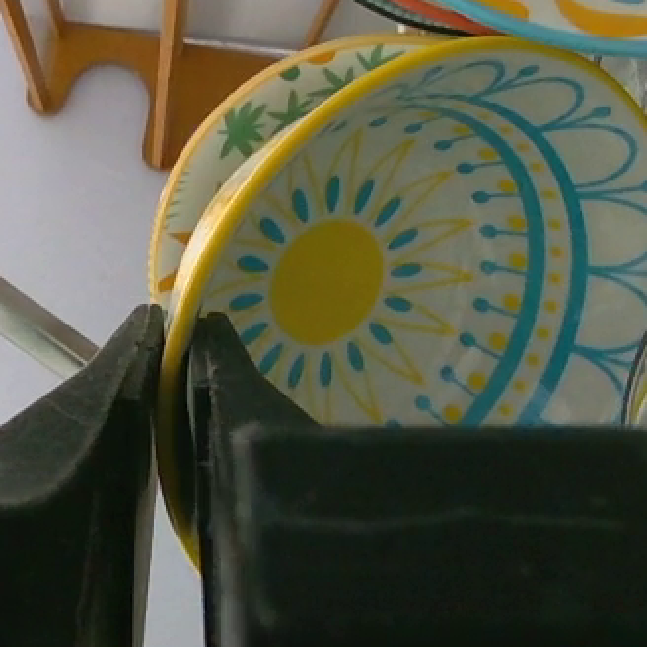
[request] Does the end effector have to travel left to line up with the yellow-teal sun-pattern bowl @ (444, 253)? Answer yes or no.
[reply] No
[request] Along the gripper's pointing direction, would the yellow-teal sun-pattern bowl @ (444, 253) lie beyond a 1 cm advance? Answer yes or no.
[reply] Yes
